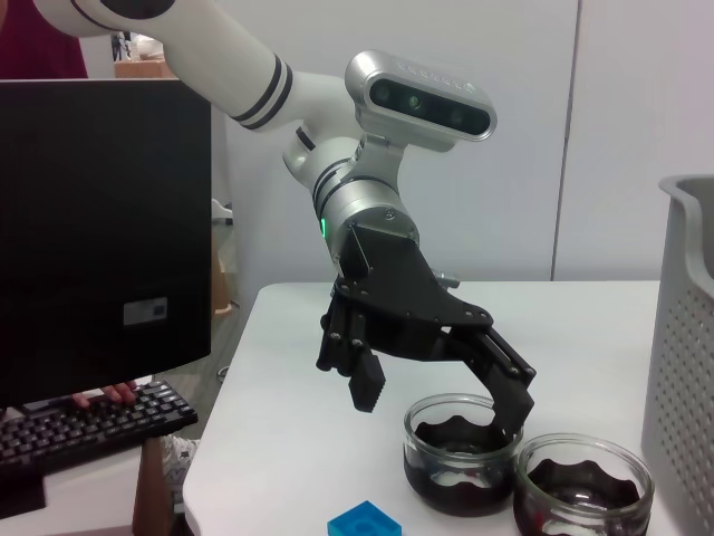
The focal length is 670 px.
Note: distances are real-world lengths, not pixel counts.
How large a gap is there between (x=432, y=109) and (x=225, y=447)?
0.926 ft

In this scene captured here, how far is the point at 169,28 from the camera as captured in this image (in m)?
0.452

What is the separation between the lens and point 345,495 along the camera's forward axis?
0.440m

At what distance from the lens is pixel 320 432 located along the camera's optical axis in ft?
1.674

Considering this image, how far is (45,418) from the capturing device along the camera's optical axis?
2.787ft

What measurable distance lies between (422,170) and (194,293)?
312mm

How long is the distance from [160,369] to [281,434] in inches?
14.69

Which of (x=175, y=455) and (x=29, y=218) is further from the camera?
(x=175, y=455)

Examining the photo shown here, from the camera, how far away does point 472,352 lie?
39.7 cm

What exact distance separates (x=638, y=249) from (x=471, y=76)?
296mm

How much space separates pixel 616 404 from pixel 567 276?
329 mm

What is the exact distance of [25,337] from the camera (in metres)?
0.721

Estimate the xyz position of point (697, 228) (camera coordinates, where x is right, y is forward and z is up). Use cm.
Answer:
(18.5, 37.8, 2.5)

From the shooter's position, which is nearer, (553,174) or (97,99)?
(97,99)

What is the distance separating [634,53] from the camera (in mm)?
757

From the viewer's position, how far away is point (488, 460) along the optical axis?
40.8cm

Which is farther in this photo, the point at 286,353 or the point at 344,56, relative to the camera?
the point at 344,56

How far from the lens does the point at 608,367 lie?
599 mm

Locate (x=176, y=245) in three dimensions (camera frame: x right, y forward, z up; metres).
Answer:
(-0.216, 0.783, 0.032)

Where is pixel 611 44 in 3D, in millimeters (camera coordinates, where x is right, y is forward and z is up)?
(274, 754, 253)

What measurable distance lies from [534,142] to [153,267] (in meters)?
0.465
